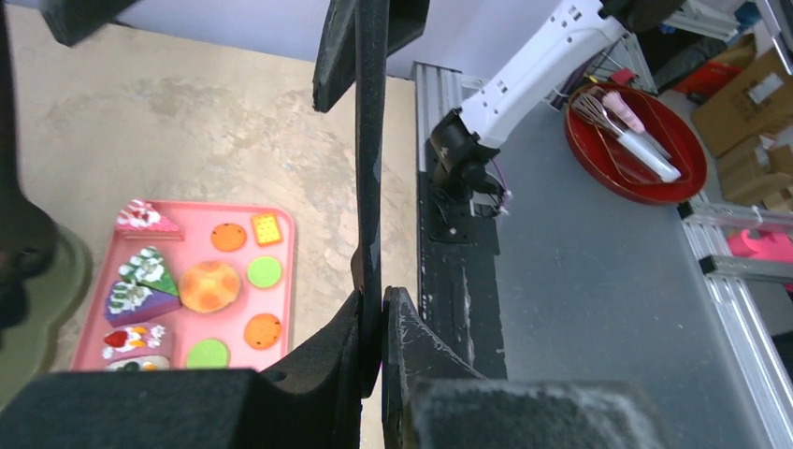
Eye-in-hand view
> Could you work out the distance between the cookie at 263,327 and the green round at 266,270? Report lengths in m. Return JSON.
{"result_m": 0.075}
> The cookie at 263,327 less wide than 0.086 m? Return JSON.
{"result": true}
> Find the true width of the green round at 266,270. Report lengths in m. Return JSON.
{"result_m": 0.043}
> Give me the range from the camera to the green round at 266,270. Report lengths in m. Return JSON.
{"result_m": 0.520}
